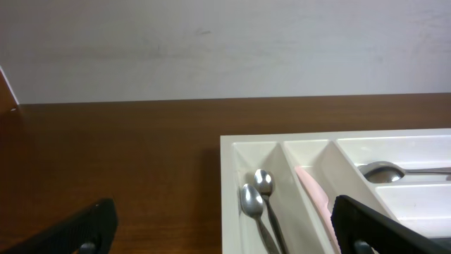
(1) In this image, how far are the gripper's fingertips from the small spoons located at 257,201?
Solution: Approximately 21.2 centimeters.
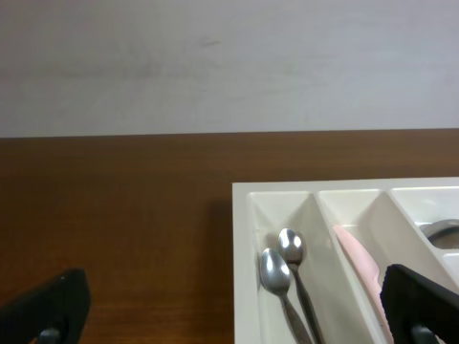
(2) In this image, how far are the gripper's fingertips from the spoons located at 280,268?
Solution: Approximately 21.2 centimeters.
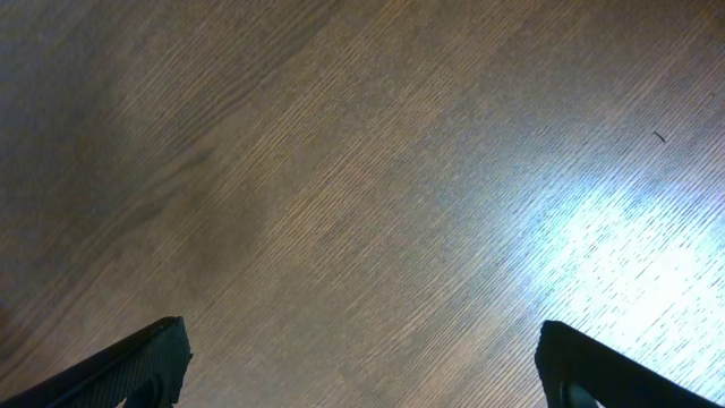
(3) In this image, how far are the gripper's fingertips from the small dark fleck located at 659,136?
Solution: Approximately 26.6 centimeters.
